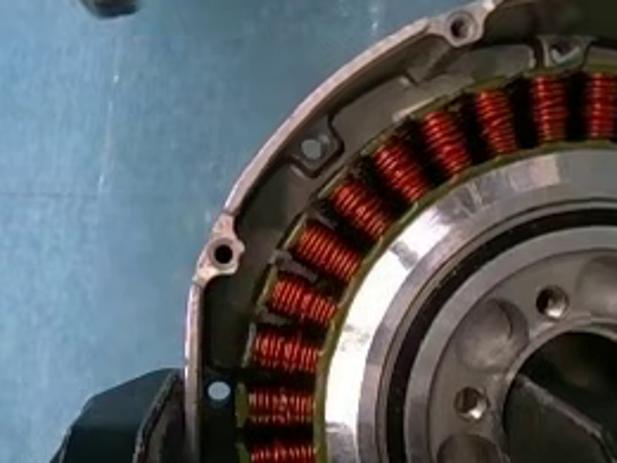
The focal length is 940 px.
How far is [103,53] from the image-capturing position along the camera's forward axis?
157 mm

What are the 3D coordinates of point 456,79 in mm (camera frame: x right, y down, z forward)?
(16, -16, 105)

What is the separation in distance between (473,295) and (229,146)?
0.063 metres

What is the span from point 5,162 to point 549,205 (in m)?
0.096

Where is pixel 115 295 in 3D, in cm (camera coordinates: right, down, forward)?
(-3.1, 1.1, 15.0)

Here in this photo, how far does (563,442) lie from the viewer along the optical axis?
0.267 ft

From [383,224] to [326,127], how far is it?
0.040ft

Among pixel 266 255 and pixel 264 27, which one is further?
pixel 264 27

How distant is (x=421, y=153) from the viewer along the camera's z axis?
0.099m

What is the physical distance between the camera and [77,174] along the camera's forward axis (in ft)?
0.506

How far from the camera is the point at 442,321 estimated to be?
0.321 ft

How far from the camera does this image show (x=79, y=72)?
157 mm

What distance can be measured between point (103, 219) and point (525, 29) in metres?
0.077

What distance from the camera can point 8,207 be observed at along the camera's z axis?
15.6cm

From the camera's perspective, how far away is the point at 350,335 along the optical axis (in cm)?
9.8

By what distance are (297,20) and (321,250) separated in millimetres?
62

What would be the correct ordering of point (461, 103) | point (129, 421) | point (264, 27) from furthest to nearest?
point (264, 27), point (461, 103), point (129, 421)

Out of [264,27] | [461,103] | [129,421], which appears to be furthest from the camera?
[264,27]

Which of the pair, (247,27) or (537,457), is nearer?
(537,457)

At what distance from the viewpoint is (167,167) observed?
151 mm

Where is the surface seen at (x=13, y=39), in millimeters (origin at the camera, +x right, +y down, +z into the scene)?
(-51, -33, 161)

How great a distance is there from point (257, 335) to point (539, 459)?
31 millimetres
